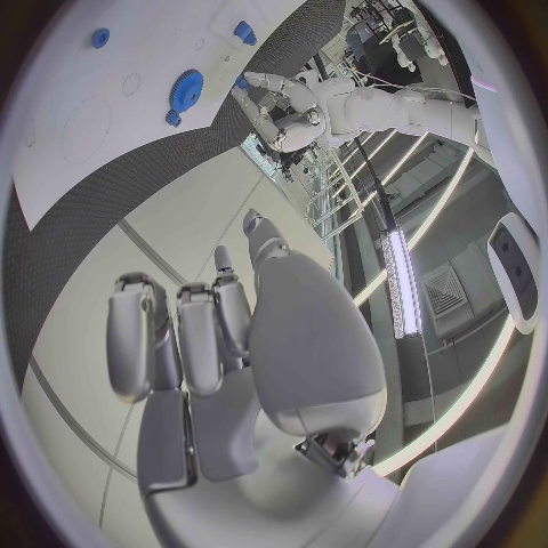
I want to know how far pixel (176, 137) is from the camera. I need it in centimetres. Digits only.

22.8

Depth check: which is nearer the camera, pixel (328, 262) or pixel (136, 240)?

pixel (136, 240)

Tell me how far into the scene pixel (188, 143) sits, measured from the camera. I need it in centimetres. Digits only.

28.4

Please determine whether pixel (371, 241) is closer to the camera than pixel (144, 264).

No

How far do you reckon pixel (176, 137) is from pixel (136, 240) (centimetres)? Digits only.

49.4

Based on this photo, what's the distance between pixel (380, 267) and pixel (371, 241) (centimetres)? Digits only.

40.3

Please report the distance between the lens and pixel (380, 267). I need it in centimetres. Digits only.

181.8

